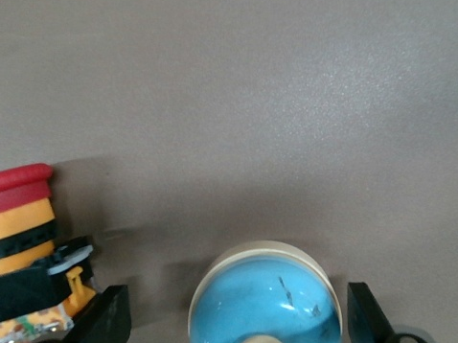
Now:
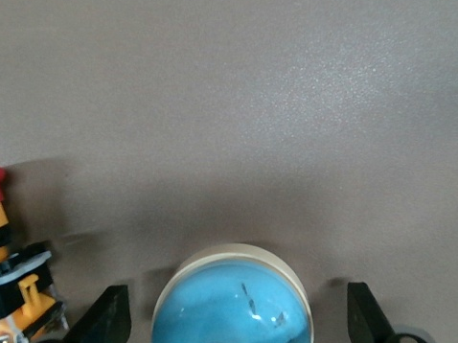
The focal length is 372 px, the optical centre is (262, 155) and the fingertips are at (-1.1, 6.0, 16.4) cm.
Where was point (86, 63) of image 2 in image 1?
[128, 68]
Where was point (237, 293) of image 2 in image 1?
[274, 285]
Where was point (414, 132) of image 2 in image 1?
[437, 137]
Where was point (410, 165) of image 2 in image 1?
[433, 168]
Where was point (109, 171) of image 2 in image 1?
[148, 171]
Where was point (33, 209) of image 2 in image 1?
[77, 205]
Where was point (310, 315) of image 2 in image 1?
[339, 307]
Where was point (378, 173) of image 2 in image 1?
[403, 176]
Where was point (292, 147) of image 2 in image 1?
[322, 149]
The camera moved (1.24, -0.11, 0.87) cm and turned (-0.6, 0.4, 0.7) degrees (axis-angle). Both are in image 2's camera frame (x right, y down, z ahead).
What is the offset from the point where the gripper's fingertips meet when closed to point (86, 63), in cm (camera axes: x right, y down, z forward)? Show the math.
Match in image 1: (128, 68)
Lens distortion: small
With the camera's turn undone = (128, 68) rotated by (0.6, -0.4, -0.7) degrees = (124, 65)
Parallax in x = 124 − 86 = 38 px
Pixels from centre = 124 − 262 = -138 px
Depth = (focal length × move right − pixels from centre × move ahead) ÷ parallax = (372 × 1.24 − (-138) × 0.87) ÷ 38 = (461.28 − (-120.06)) ÷ 38 = 581.34 ÷ 38 = 15.3 cm
Right of the camera = (x − centre x) × depth ÷ focal length = (86 − 262) × 15.3 ÷ 372 = -7.2 cm
Down from the camera = (y − centre y) × depth ÷ focal length = (63 − 155) × 15.3 ÷ 372 = -3.8 cm
From the fingertips = (right, down, depth) − fingertips = (-7.2, -3.8, 15.3) − (-1.1, 6.0, 16.4) = (-6.1, -9.8, -1.1) cm
Between the fingers? no
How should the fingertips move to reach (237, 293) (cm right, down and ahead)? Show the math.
Match in image 1: (274, 285)
Lens distortion: small
With the camera's turn undone = (274, 285) rotated by (0.6, -0.4, -0.7) degrees = (273, 280)
Parallax in x = 273 − 237 = 36 px
Pixels from centre = 273 − 262 = 11 px
Depth = (focal length × move right − pixels from centre × move ahead) ÷ parallax = (372 × 1.24 − 11 × 0.87) ÷ 36 = (461.28 − 9.57) ÷ 36 = 451.71 ÷ 36 = 12.5 cm
Right of the camera = (x − centre x) × depth ÷ focal length = (237 − 262) × 12.5 ÷ 372 = -0.8 cm
Down from the camera = (y − centre y) × depth ÷ focal length = (293 − 155) × 12.5 ÷ 372 = 4.6 cm
From the fingertips = (right, down, depth) − fingertips = (-0.8, 4.6, 12.5) − (-1.1, 6.0, 16.4) = (0.3, -1.4, -3.9) cm
Between the fingers? maybe
